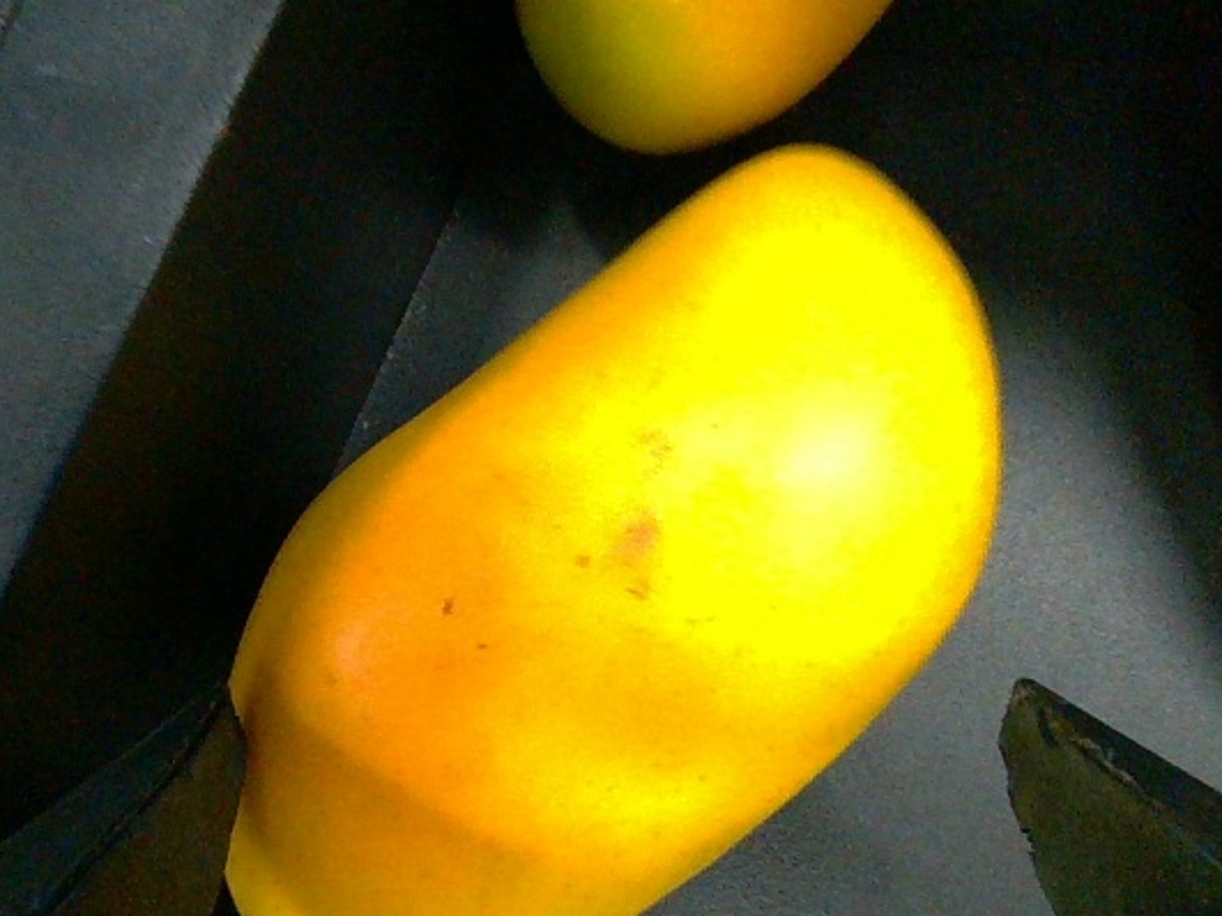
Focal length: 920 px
Operator: I'm curious how wide the yellow mango at (583, 620) is. [inches]
Robot: 2.1
Operator: Determine the length of the yellow mango at (583, 620). [inches]
Robot: 3.9
Operator: Tell me the distance from the viewpoint to the yellow mango at (583, 620). [inches]
Robot: 3.3
